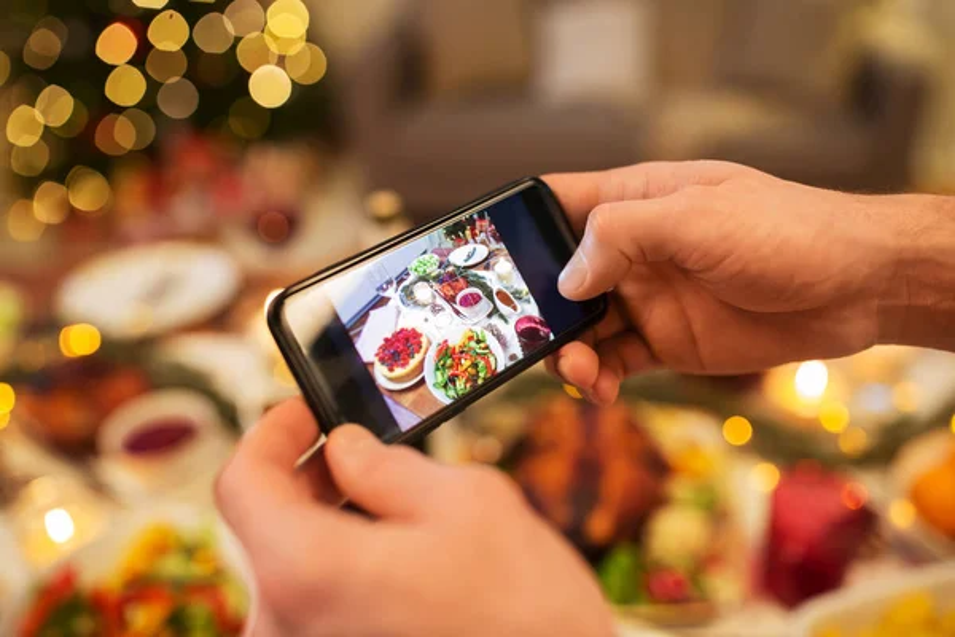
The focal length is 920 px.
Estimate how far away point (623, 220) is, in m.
0.78
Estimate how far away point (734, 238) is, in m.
0.79
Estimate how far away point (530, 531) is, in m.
0.55
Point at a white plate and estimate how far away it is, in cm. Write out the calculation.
Pixel: (150, 289)
Opposite edges: (56, 303), (241, 276)
Apparent size = √((241 − 56)² + (303 − 276)²) = 187 px
Physical size ≈ 26.0 cm
Distance from the camera = focal length × physical size / apparent size = 920 × 26.0 / 187 = 127.9 cm
